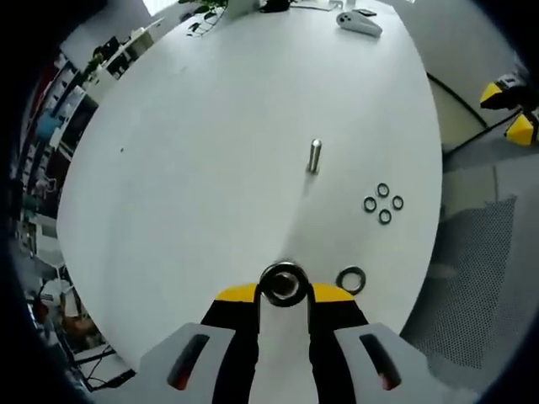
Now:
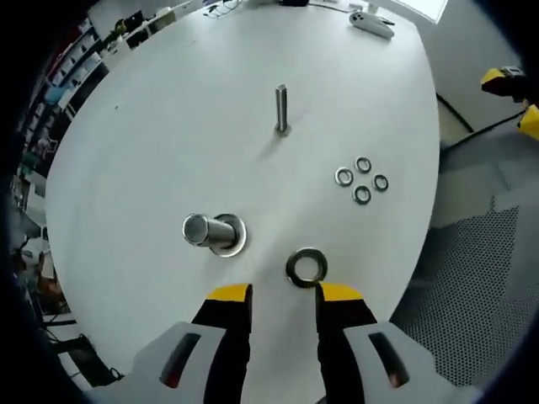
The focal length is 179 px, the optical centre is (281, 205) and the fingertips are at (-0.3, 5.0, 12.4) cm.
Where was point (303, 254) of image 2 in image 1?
[348, 271]
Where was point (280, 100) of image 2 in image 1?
[315, 153]
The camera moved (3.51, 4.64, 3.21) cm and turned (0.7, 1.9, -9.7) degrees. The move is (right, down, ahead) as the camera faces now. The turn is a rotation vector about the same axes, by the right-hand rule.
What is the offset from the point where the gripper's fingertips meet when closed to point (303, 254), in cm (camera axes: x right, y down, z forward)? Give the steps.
Same point in image 1: (348, 271)
Lens distortion: too large to triangulate
Depth by eye ≈ 15.0 cm
Right of the camera = (x - centre x) * depth / focal length = (303 - 281) * 15.0 / 179 = 1.8 cm
Down from the camera = (y - centre y) * depth / focal length = (254 - 205) * 15.0 / 179 = 4.1 cm
From the fingertips = (right, down, depth) - fingertips = (1.8, 4.1, 15.0) - (-0.3, 5.0, 12.4) = (2.1, -0.9, 2.6) cm
Between the fingers? no
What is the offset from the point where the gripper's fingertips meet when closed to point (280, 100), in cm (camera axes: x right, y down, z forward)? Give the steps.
Same point in image 1: (315, 153)
Lens distortion: too large to triangulate
Depth by eye ≈ 13.2 cm
Right of the camera ≈ -0.1 cm
Down from the camera ≈ -8.9 cm
From the fingertips = (right, down, depth) - fingertips = (-0.1, -8.9, 13.2) - (-0.3, 5.0, 12.4) = (0.2, -13.9, 0.8) cm
Between the fingers? no
